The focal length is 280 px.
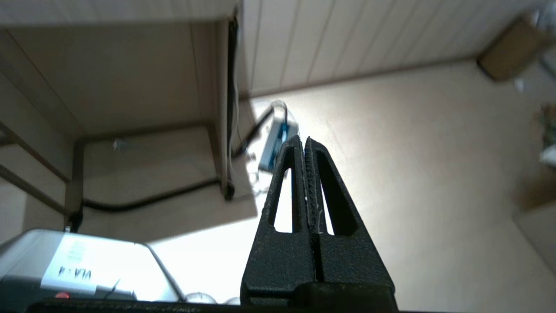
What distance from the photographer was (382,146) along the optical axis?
1083mm

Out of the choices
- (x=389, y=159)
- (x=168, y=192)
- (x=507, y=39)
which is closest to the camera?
(x=168, y=192)

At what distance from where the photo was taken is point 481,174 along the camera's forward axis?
1120 mm

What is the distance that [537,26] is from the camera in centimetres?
122.0

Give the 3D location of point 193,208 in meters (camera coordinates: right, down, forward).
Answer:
(-0.262, 0.158, 0.852)

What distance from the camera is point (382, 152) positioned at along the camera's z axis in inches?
42.12

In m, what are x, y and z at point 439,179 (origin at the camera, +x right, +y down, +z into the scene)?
(0.619, 0.087, 1.068)

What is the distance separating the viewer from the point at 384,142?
3.587 feet

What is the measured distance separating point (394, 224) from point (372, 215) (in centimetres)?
9.1

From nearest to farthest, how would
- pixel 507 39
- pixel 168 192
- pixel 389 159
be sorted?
pixel 168 192 < pixel 389 159 < pixel 507 39

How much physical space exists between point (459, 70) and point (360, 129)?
0.725 meters

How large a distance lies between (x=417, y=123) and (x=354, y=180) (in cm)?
42.9

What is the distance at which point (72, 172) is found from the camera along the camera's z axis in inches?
32.83

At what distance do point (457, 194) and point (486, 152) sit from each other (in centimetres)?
28.5

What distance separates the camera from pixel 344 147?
41.49 inches

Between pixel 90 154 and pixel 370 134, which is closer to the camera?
pixel 90 154

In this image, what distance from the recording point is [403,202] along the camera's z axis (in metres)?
0.992

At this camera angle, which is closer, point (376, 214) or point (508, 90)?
point (376, 214)

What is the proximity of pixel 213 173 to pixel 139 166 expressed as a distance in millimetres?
231

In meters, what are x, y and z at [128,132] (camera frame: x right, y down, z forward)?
(-0.498, -0.081, 0.920)

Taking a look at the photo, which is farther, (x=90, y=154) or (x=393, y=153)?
(x=393, y=153)

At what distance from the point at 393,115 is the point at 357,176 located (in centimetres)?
35.4

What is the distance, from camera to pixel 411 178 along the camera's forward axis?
41.12 inches
